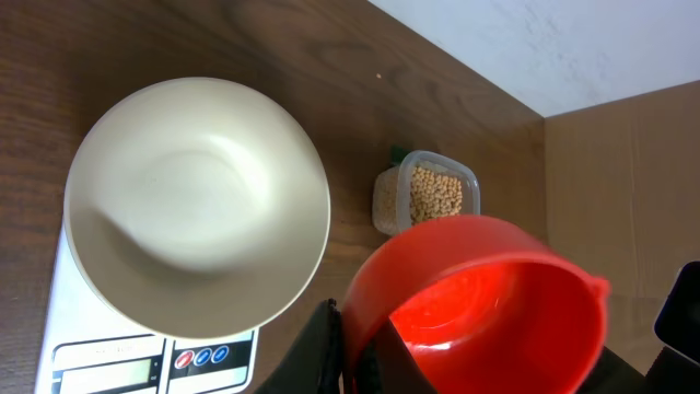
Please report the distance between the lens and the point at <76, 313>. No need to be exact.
Its depth is about 24 cm.

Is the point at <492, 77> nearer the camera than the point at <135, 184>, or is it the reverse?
It looks like the point at <135, 184> is nearer.

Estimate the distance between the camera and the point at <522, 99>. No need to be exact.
Depth: 78 cm.

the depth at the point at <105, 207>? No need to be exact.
It's 23 cm away.

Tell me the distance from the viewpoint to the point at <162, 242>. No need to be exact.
It's about 26 cm away.

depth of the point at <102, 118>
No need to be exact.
Estimated at 19 cm.

